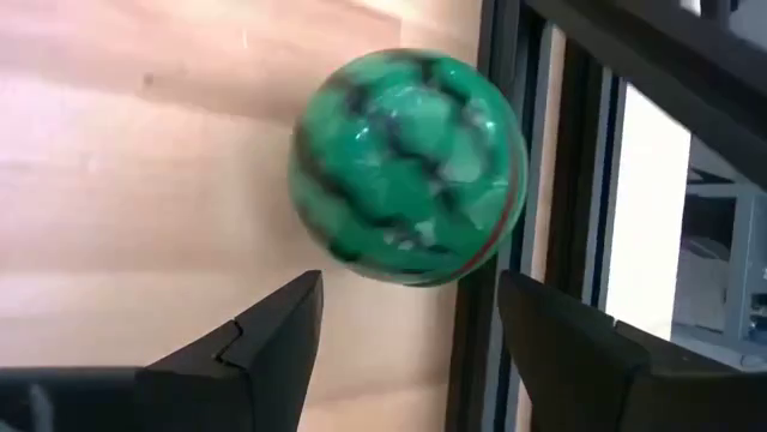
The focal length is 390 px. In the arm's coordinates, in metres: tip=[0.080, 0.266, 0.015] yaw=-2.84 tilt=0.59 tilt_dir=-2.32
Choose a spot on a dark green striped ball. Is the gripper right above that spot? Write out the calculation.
Dark green striped ball: pixel (408, 162)
Spot straight below the gripper: (368, 267)
Gap right in the picture: about -0.016 m, ignoring height (the point only appears right of the landing spot because of the viewpoint)
Gap up in the picture: about 0.033 m
Picture right, in the arm's axes = (cos(yaw), sin(yaw)) = (cos(-2.84), sin(-2.84)) = (-0.955, -0.297)
Picture up, in the arm's axes = (-sin(yaw), cos(yaw)) = (0.297, -0.955)
Move = gap right * picture right + gap up * picture up = -0.016 * (-0.955, -0.297) + 0.033 * (0.297, -0.955) = (0.025, -0.027) m
Goal = tip + move = (0.080, 0.266) + (0.025, -0.027) = (0.105, 0.239) m
Length of the move = sqrt(0.025^2 + (-0.027)^2) = 0.037 m
Lined up (within 0.02 m)? 0.037 >= 0.02, so no
